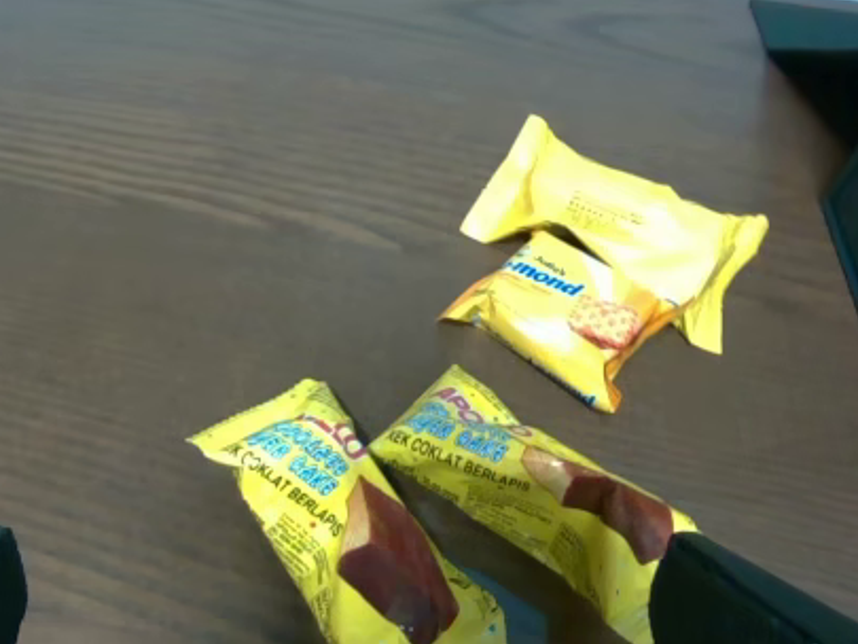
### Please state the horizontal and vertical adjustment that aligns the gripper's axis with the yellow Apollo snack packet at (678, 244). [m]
right by 0.141, down by 0.022

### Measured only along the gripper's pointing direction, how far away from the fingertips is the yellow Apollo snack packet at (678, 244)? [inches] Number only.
7.6

